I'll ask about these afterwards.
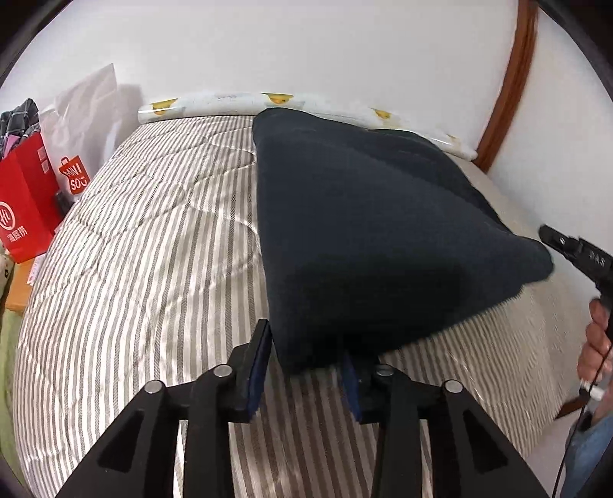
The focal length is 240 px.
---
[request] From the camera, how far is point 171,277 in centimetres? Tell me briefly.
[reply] It's roughly 15.4 centimetres from the lens.
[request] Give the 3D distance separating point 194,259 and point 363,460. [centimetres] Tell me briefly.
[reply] Best guess: 18.0 centimetres.
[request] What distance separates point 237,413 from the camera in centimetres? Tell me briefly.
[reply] 6.2 centimetres, roughly.
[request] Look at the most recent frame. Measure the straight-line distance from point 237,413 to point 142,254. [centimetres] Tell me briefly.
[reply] ~15.9 centimetres
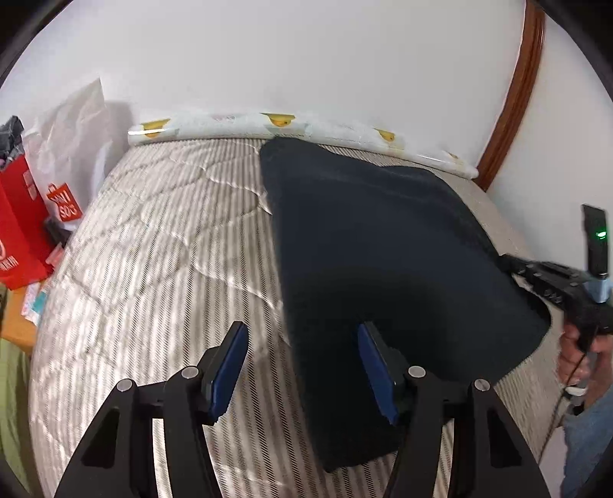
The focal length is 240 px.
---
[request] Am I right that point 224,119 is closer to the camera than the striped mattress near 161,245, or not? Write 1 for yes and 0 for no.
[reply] 0
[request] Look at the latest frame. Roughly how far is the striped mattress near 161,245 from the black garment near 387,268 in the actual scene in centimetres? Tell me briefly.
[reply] They're about 20.3 centimetres apart.
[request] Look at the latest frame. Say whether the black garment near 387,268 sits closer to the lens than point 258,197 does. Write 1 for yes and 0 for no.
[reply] 1
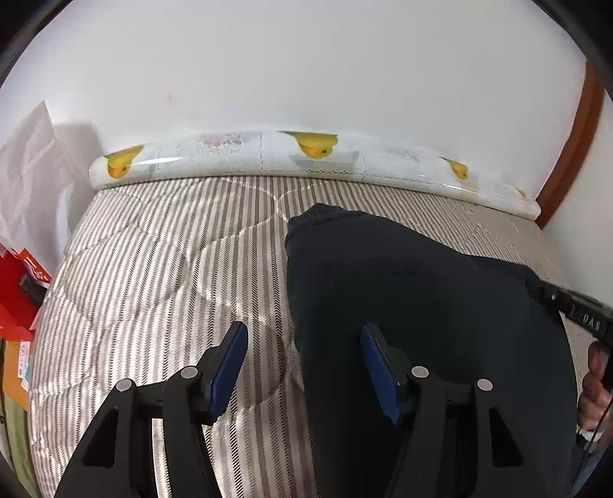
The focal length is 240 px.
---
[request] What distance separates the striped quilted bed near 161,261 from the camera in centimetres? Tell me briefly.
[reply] About 17.6 centimetres.
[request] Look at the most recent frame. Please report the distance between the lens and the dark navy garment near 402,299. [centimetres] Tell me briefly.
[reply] Roughly 14.7 centimetres from the viewpoint.
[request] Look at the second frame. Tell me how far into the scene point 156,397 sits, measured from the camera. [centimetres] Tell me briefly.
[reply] Depth: 6.2 centimetres.
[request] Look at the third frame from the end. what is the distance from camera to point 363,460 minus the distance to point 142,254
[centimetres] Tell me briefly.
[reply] -6.6 centimetres.
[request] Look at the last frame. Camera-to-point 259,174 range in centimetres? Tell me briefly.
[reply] Around 25.7 centimetres.
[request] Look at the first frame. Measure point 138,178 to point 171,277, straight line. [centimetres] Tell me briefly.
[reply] 17.8 centimetres
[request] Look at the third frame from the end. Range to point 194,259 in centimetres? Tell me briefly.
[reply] I'd say 16.8 centimetres.
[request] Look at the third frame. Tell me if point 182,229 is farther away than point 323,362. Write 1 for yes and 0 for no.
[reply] 1
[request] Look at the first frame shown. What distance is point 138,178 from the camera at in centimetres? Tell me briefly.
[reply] Somewhere near 22.9 centimetres.
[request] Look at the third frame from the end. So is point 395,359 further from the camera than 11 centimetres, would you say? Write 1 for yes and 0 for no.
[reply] 1
